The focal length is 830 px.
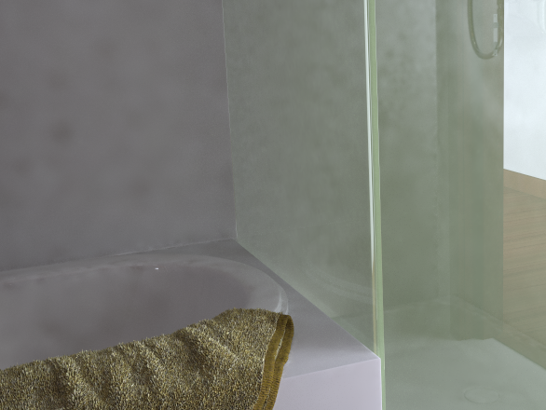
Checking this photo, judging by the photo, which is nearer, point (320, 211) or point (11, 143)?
point (320, 211)

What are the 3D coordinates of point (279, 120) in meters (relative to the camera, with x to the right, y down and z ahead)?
(0.02, -0.22, 2.16)

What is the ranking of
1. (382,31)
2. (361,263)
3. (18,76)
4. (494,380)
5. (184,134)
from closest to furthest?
(382,31) < (361,263) < (494,380) < (18,76) < (184,134)

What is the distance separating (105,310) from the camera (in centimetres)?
237

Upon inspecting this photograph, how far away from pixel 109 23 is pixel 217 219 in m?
0.69

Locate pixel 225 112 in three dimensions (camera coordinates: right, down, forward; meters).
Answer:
(-0.15, -0.29, 2.59)

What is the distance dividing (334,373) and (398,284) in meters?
0.24

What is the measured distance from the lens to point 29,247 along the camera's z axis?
247cm

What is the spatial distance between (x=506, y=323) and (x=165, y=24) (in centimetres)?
132

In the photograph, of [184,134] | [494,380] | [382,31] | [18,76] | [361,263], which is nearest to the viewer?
[382,31]

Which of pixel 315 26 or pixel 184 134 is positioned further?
pixel 184 134

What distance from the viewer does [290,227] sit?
2.18 m

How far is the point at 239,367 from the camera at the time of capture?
1640 mm

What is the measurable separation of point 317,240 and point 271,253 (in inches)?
14.6

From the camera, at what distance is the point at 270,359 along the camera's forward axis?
66.8 inches

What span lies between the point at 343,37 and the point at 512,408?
0.96 m

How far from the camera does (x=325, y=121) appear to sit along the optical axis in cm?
186

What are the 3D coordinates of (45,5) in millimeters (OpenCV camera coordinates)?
(-641, -564, 2347)

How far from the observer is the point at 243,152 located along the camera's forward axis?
249cm

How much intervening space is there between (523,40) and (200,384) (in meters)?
0.98

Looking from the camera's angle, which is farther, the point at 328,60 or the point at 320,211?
the point at 320,211

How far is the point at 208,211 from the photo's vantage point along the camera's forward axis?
2635 millimetres

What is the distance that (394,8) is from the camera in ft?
5.36
